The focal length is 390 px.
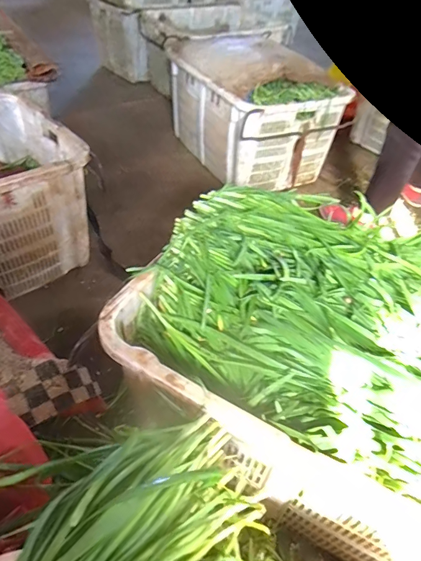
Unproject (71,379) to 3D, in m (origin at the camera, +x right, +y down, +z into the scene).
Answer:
(-0.218, 0.155, 0.609)

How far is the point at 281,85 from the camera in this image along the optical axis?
1243 mm

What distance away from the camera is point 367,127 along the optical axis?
70.33 inches

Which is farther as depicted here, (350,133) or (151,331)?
(350,133)

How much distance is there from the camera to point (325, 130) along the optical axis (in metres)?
1.371

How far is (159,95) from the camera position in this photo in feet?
6.898

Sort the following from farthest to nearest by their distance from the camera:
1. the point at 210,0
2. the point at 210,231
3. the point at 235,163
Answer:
the point at 210,0, the point at 235,163, the point at 210,231

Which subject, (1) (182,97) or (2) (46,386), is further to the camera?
(1) (182,97)

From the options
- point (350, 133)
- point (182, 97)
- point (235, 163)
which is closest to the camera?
point (235, 163)

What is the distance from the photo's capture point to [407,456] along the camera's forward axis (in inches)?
16.95

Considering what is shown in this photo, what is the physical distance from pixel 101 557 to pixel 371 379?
0.351 m

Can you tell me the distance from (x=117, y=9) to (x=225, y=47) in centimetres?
87.2

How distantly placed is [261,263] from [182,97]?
3.864ft

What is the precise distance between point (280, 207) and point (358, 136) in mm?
1350

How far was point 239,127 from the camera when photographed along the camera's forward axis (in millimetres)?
1237

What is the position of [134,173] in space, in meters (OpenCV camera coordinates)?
(-0.304, -0.428, 1.551)

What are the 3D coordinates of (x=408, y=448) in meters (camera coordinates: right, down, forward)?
(0.223, 0.189, 0.437)

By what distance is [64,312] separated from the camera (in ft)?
3.575

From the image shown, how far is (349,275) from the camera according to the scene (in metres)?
0.603

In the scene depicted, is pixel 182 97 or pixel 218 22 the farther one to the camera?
pixel 218 22

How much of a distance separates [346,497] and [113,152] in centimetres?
147.3

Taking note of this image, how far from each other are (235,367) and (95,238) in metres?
0.757

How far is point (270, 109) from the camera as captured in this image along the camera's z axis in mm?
1194
